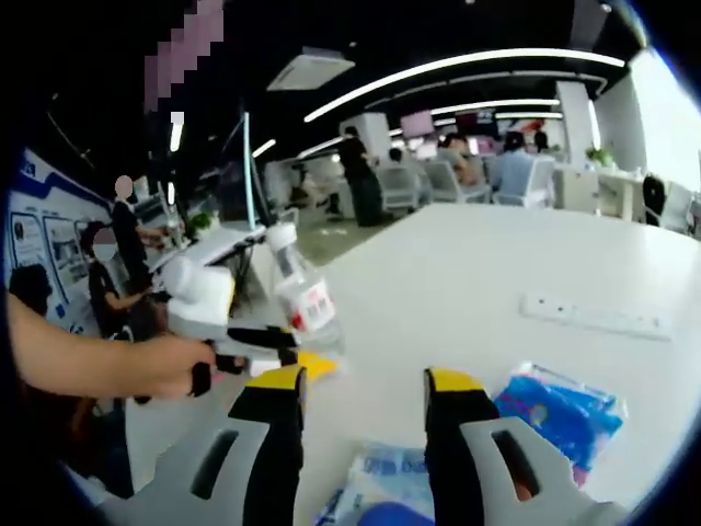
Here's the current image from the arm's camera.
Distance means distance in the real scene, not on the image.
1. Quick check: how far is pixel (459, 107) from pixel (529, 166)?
4.13 metres
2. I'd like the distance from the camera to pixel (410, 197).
2.55 metres
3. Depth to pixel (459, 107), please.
4.09 metres
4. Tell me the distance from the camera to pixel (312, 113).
4.18 metres
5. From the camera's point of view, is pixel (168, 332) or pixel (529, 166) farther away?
Pixel (529, 166)
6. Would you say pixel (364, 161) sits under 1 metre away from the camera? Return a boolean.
False
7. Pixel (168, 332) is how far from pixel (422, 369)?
0.27 metres
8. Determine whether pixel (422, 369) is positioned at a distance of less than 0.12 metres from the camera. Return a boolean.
False
